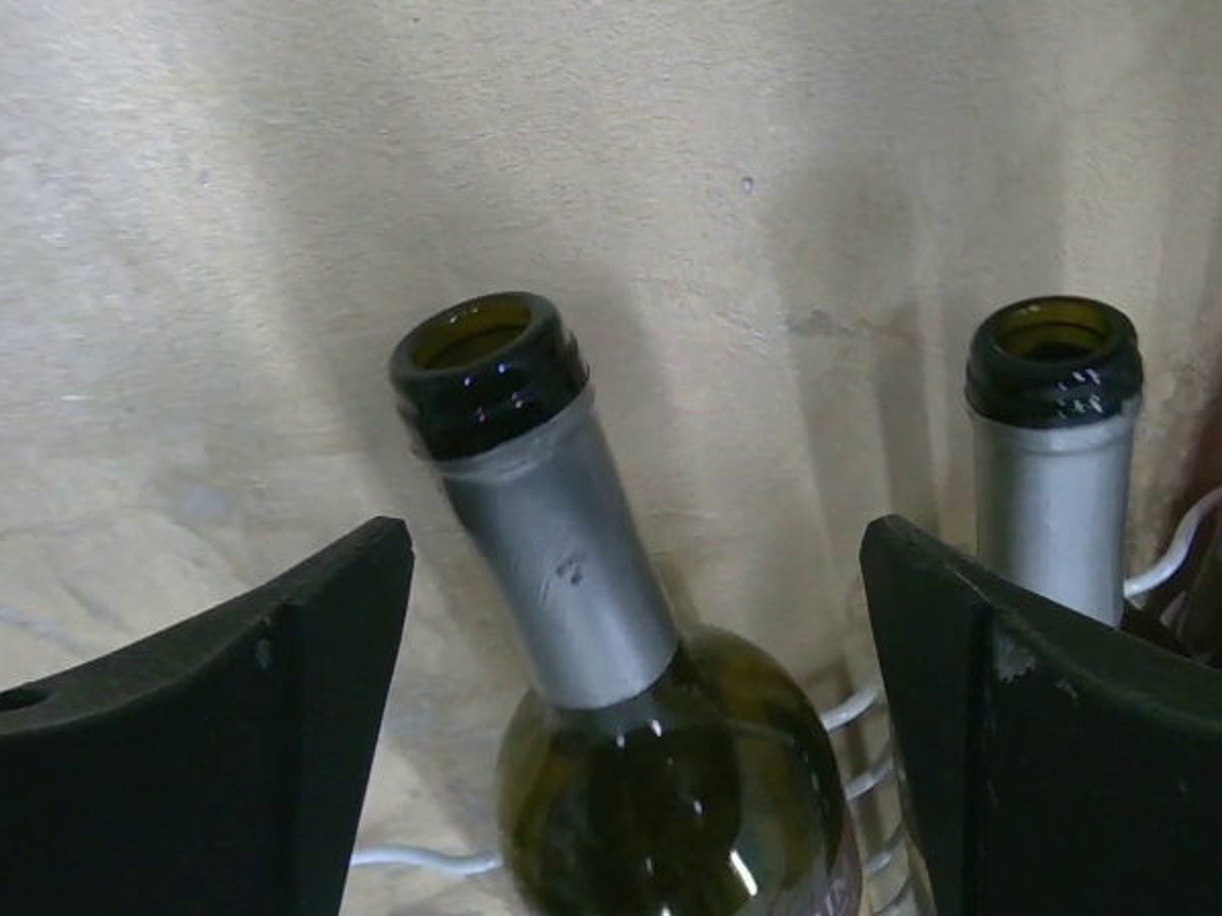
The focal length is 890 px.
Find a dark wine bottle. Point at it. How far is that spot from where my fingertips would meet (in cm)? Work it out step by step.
Where the fingertips would meet: at (635, 532), depth: about 15.0 cm
Dark wine bottle: at (1051, 366), depth: about 14.5 cm
Forward = object depth - fingertip depth = 14.5 - 15.0 = -0.5 cm
Right of the fingertips: about 6.9 cm
Down from the fingertips: about -2.8 cm
Straight-line distance = sqrt(forward^2 + right^2 + down^2) = sqrt((-0.5)^2 + 6.9^2 + (-2.8)^2) = 7.5 cm
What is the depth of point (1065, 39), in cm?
17.2
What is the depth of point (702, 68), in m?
0.15
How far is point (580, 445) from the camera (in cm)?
13.0
